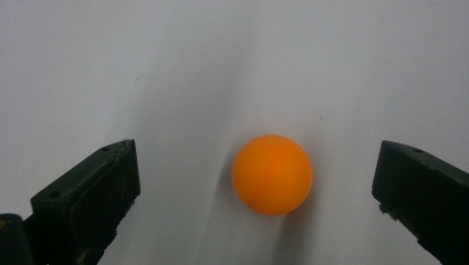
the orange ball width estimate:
1.5 in.
